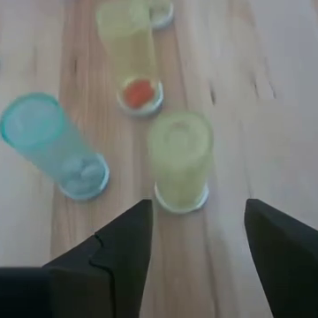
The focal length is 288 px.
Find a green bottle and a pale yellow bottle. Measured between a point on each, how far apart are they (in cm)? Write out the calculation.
Green bottle: pixel (54, 146), depth ≈ 10.2 cm
Pale yellow bottle: pixel (180, 161), depth ≈ 9.5 cm
Difference in the image plane ≈ 4.5 cm
Depth difference = 10.2 - 9.5 = 0.7 cm
Straight-line distance = √(difference in the image plane² + depth difference²) = √(4.5² + 0.7²) = 4.6 cm
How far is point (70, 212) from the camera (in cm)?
14.9
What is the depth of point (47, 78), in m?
0.182
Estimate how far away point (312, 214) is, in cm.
14.5
